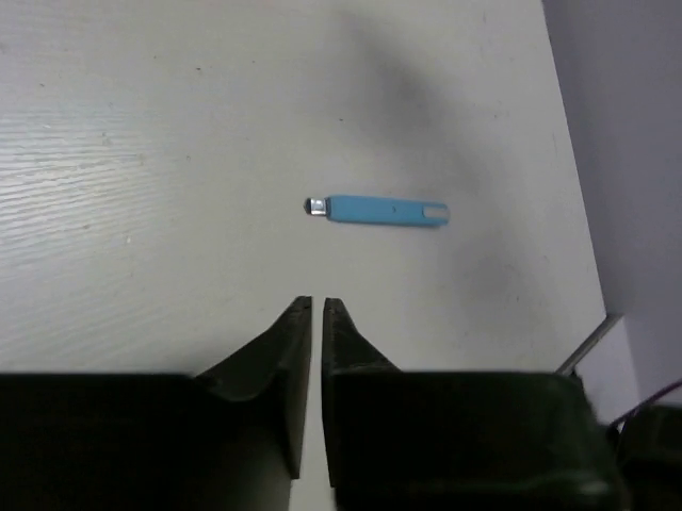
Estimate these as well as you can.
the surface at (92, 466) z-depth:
3.0 cm
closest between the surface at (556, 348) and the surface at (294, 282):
the surface at (294, 282)
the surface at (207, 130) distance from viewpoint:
24.2 cm
